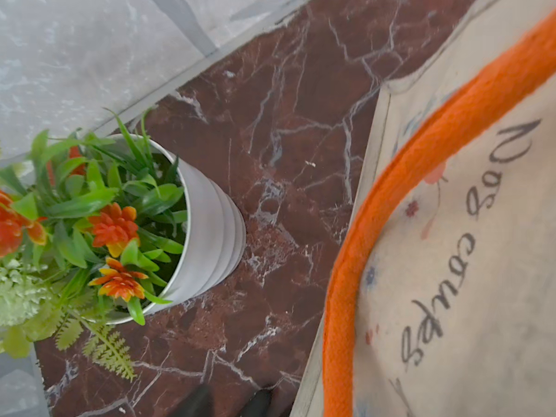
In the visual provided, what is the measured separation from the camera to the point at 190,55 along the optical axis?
40.4 cm

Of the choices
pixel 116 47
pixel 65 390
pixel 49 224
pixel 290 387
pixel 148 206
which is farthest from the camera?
pixel 65 390

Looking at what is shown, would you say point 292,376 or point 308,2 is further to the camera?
point 308,2

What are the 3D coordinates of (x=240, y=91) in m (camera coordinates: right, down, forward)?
(-0.038, -0.122, 0.369)

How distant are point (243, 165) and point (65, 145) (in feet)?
0.61

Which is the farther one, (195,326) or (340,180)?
(195,326)

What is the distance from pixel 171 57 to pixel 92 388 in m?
0.37

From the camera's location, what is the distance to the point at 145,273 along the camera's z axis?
0.22 meters

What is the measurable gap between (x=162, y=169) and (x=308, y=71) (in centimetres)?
18.6

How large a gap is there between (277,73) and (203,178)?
0.15 metres

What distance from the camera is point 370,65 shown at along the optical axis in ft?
1.03

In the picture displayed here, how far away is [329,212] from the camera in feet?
1.01

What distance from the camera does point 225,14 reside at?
0.38m

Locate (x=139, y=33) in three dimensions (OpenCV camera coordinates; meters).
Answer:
(-0.141, -0.172, 0.369)

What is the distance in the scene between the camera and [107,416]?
1.228 ft

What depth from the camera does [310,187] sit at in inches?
12.54

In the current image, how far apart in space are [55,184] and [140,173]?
5.1 cm

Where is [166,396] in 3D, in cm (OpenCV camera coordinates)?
(-11.5, 18.8, 34.9)

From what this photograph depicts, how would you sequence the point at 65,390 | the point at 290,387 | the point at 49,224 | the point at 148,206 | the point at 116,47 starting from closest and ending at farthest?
the point at 49,224
the point at 148,206
the point at 290,387
the point at 116,47
the point at 65,390

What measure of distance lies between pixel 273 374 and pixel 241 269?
0.10 metres

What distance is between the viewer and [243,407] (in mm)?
302

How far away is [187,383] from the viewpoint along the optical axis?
34.1 cm

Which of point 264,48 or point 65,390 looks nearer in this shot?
point 264,48
